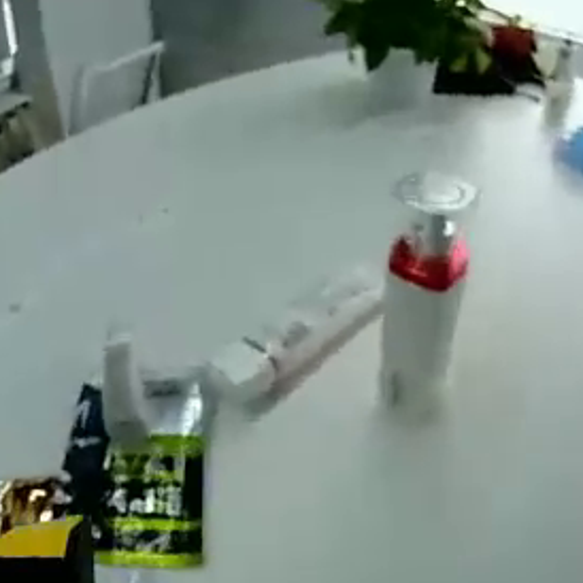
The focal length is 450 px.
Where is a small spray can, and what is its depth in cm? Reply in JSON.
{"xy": [426, 264], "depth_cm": 22.7}
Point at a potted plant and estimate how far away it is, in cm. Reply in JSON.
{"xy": [411, 13], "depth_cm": 70.6}
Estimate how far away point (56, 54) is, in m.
1.745
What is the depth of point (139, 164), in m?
0.671
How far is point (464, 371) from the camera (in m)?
0.342
